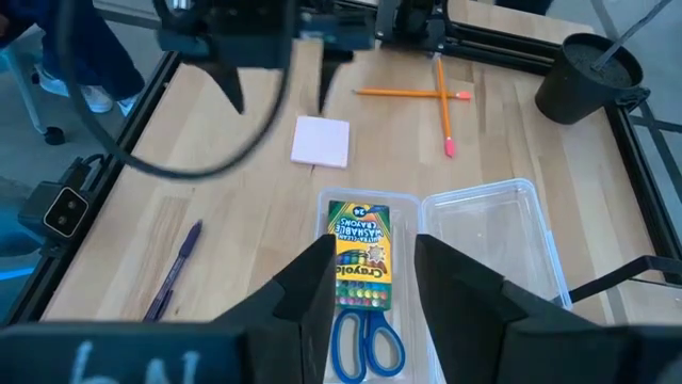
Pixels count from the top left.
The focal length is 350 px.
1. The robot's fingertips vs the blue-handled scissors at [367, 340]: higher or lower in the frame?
Higher.
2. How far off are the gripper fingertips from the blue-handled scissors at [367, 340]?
About 294mm.
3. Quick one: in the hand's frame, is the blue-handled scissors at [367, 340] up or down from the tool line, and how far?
224mm down.
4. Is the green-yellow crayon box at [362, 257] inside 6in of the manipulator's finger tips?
No.
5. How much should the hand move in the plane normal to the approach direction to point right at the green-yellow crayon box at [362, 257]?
11mm to the right; 144mm down.
